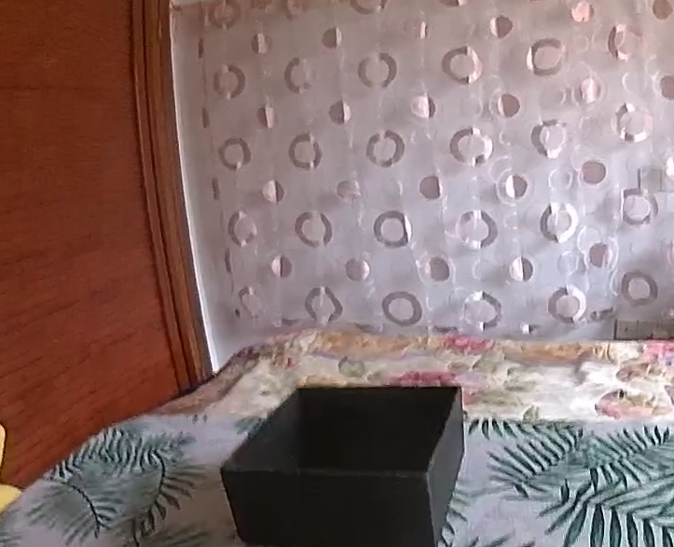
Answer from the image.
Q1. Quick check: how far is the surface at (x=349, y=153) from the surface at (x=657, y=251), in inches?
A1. About 48.7 in, straight-line.

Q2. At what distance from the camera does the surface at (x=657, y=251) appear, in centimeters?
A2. Somewhere near 192.5 cm.

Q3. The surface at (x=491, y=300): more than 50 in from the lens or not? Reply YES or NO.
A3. YES

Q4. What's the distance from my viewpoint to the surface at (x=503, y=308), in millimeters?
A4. The camera is 2177 mm from the surface at (x=503, y=308).

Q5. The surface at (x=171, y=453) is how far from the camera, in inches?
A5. 19.2 in or so.

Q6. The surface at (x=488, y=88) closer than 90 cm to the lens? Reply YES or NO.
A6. NO

